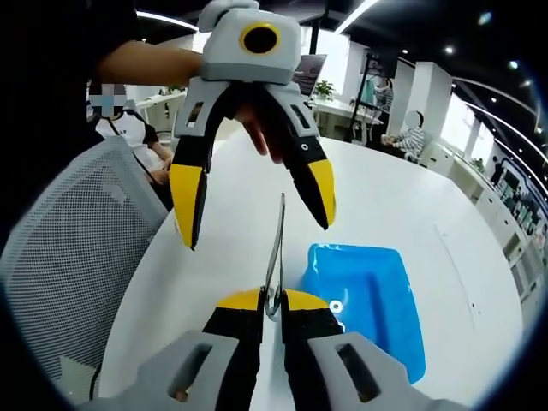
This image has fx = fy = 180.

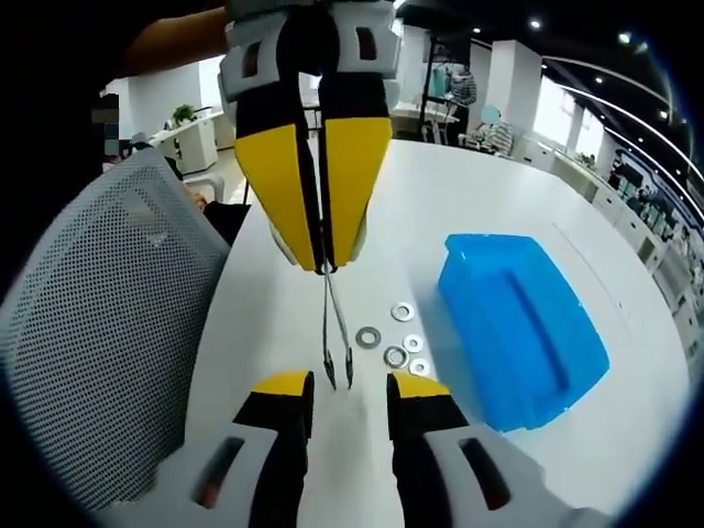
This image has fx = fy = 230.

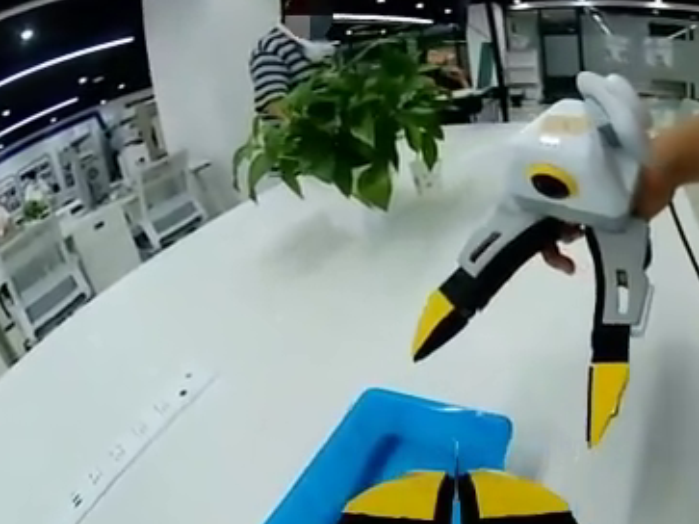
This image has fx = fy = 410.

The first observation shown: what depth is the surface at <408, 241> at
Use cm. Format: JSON {"result_cm": 27.4}
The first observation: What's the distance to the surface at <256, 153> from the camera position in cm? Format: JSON {"result_cm": 46.8}
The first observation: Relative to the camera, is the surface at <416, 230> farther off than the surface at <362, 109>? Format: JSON {"result": false}
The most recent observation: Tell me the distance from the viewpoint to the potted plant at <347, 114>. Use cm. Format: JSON {"result_cm": 60.1}
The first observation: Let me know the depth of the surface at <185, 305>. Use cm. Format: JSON {"result_cm": 16.3}
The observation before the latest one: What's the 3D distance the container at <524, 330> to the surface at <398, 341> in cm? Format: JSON {"result_cm": 13.0}
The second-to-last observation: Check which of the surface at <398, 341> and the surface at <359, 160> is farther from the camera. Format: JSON {"result": "surface at <398, 341>"}
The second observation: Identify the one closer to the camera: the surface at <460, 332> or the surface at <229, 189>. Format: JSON {"result": "surface at <460, 332>"}
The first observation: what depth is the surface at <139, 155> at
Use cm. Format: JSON {"result_cm": 63.1}
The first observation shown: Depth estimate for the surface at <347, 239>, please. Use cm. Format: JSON {"result_cm": 26.8}
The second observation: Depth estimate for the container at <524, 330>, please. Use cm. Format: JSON {"result_cm": 17.5}
